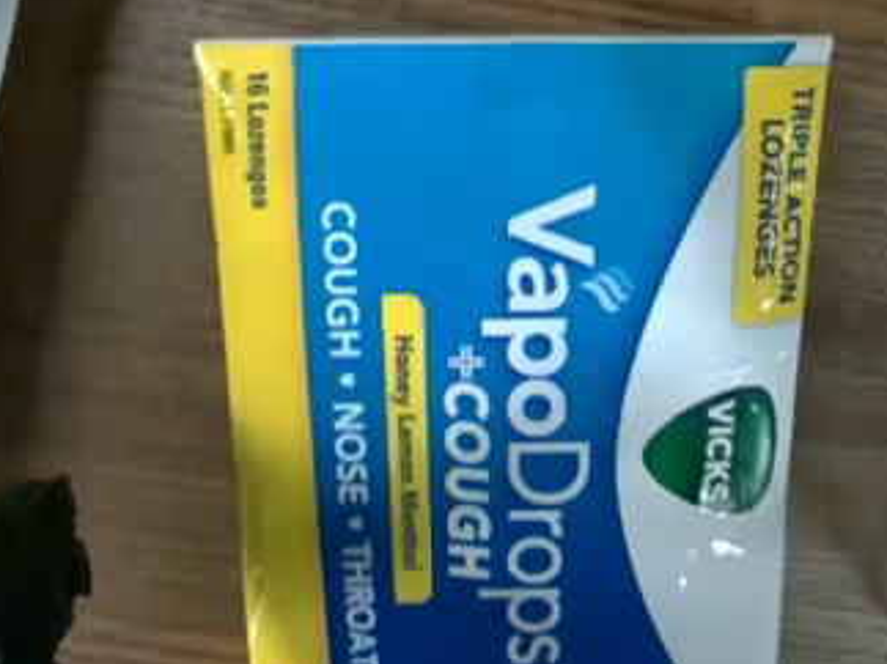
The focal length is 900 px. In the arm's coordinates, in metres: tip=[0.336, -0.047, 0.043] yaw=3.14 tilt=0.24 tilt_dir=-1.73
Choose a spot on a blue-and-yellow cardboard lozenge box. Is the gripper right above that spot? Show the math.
Blue-and-yellow cardboard lozenge box: pixel (514, 207)
Spot straight below the gripper: (500, 417)
Error right in the image ≈ 0.002 m
Error up in the image ≈ 0.029 m
Image right, in the arm's axes = (cos(yaw), sin(yaw)) = (cos(3.14), sin(3.14)) = (-1.000, 0.002)
Image up, in the arm's axes = (-sin(yaw), cos(yaw)) = (-0.002, -1.000)
Move = error right * image right + error up * image up = 0.002 * (-1.000, 0.002) + 0.029 * (-0.002, -1.000) = (-0.002, -0.029) m
Goal = tip + move = (0.336, -0.047) + (-0.002, -0.029) = (0.334, -0.076) m
Distance to move = sqrt((-0.002)^2 + (-0.029)^2) = 0.029 m
Lined up (within 0.02 m)? 0.029 >= 0.02, so no
